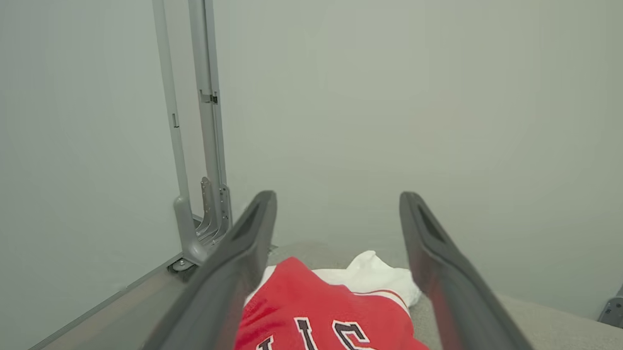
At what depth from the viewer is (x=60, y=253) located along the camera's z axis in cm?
60.9

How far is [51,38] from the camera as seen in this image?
1.713 ft

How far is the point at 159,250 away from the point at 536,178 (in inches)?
35.00

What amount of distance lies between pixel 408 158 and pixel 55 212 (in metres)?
0.70

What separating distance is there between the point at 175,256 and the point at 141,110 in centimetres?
41.7

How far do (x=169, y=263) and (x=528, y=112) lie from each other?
0.93 meters

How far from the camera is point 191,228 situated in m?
0.88

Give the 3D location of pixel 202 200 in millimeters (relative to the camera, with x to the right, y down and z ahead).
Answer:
(-354, 84, 1022)

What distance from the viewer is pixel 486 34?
0.52 m

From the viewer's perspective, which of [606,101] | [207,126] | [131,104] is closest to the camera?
[606,101]

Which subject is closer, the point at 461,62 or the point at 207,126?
the point at 461,62

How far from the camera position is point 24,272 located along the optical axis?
556 millimetres

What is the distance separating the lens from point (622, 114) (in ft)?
1.51

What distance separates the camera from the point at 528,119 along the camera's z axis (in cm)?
52.7

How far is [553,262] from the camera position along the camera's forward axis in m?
0.57

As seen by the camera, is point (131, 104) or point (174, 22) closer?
point (131, 104)

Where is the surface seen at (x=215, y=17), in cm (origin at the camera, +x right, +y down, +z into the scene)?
(-23.3, -38.9, 77.9)

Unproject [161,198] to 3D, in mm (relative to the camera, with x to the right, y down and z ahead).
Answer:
(-380, 61, 802)

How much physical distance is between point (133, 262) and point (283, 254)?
0.50 meters

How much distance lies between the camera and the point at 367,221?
0.75m

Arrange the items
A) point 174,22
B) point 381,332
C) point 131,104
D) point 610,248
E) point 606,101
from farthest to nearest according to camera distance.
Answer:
point 174,22 > point 131,104 > point 610,248 > point 606,101 > point 381,332

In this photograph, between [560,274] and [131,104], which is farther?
[131,104]

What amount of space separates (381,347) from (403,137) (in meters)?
0.50
